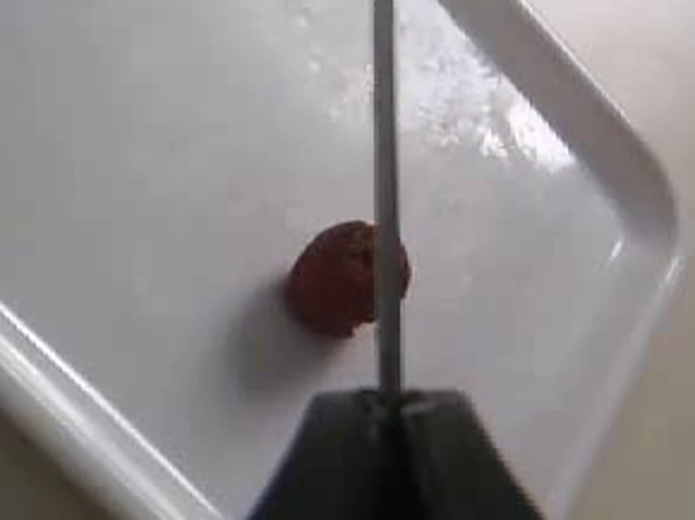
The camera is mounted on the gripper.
The image puts the spot at pixel (312,463) at a depth of 0.100 m.
For the spot at pixel (15,473) versus the spot at pixel (348,506), closer to the camera is the spot at pixel (348,506).
The spot at pixel (274,490) appears at a camera distance of 0.097 m.
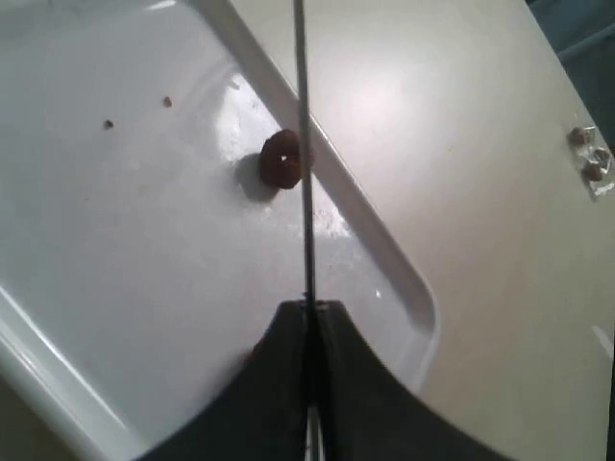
The image puts the spot at pixel (159,292) at a depth of 0.191 m.
For the spot at pixel (241,393) versus the spot at pixel (473,221), closer to the camera is the spot at pixel (241,393).
The spot at pixel (38,215) appears at a camera distance of 0.171 m.
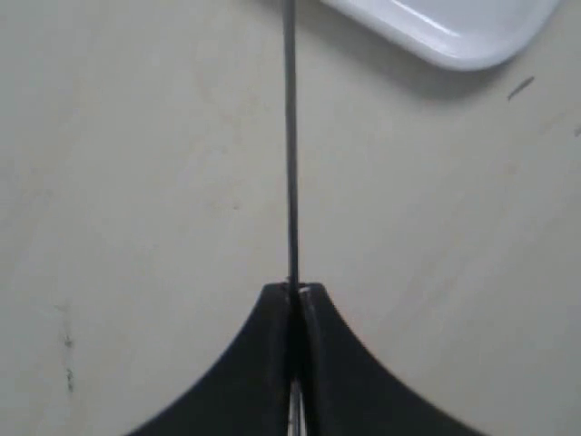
The image puts the spot at pixel (540,207) at a depth of 0.211 m.
For the spot at pixel (439,195) versus the spot at pixel (184,413), closer to the camera is the spot at pixel (184,413).
The spot at pixel (162,354) appears at a camera distance of 0.267 m.
